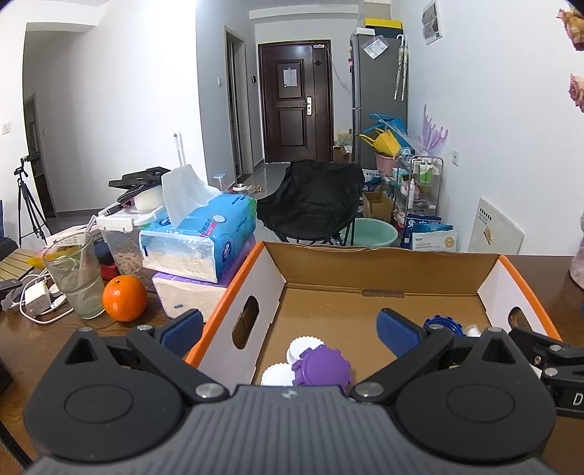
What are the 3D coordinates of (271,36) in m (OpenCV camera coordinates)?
(-0.312, -3.337, 3.475)

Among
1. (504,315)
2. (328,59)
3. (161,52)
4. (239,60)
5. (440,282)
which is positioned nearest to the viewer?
(504,315)

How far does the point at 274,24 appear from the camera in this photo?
3345mm

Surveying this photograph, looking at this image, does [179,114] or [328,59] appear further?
[328,59]

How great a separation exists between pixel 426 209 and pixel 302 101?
315.4 cm

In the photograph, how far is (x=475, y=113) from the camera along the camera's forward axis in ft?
3.670

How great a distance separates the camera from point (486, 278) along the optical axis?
0.997 feet

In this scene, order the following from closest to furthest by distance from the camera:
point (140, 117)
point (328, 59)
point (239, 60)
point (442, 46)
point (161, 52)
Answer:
point (442, 46) → point (161, 52) → point (140, 117) → point (239, 60) → point (328, 59)

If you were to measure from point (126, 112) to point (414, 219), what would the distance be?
2895 millimetres

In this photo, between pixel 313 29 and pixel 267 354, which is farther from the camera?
pixel 313 29

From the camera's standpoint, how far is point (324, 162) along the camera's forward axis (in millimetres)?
1552

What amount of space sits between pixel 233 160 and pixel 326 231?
2309 mm

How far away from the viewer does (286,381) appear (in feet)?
0.714

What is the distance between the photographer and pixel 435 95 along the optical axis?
1.625m

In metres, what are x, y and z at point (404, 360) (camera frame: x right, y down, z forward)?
(0.034, 0.035, 0.072)

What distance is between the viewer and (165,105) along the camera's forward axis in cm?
220.2

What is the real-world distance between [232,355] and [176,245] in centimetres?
12.6

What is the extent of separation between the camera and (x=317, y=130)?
13.877 ft

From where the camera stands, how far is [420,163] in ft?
5.270

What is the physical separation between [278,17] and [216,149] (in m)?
2.700

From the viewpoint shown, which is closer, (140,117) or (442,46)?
(442,46)

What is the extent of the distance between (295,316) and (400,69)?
2.838m

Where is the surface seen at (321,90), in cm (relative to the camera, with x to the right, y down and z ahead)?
(49.4, -247.4, 389.4)
